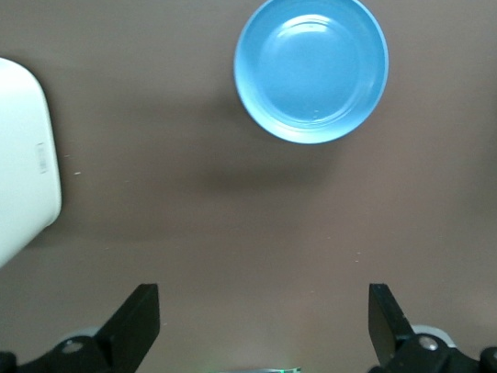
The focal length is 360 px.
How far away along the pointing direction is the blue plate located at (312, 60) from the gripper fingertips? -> About 0.322 meters along the axis.
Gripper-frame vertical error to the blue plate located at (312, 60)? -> Go 0.162 meters up.
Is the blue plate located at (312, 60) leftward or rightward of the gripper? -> Easy: right.
